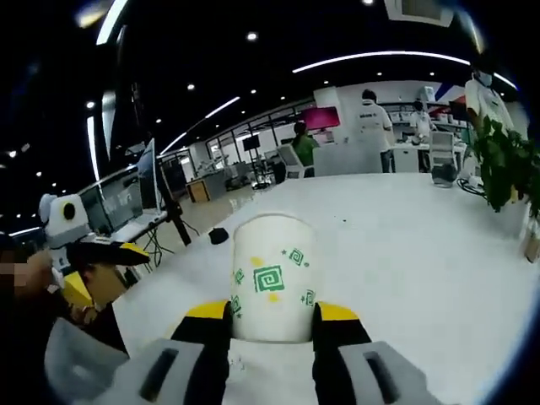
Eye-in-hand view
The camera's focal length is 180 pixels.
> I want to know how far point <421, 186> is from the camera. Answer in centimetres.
Estimated at 55.6 centimetres.
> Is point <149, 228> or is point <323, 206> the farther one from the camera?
I think point <323, 206>.
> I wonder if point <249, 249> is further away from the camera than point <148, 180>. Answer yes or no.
no
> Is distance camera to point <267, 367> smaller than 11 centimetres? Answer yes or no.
no
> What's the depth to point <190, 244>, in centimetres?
Estimated at 62.9 centimetres.
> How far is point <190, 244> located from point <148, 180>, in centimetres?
I'd say 28.5 centimetres.
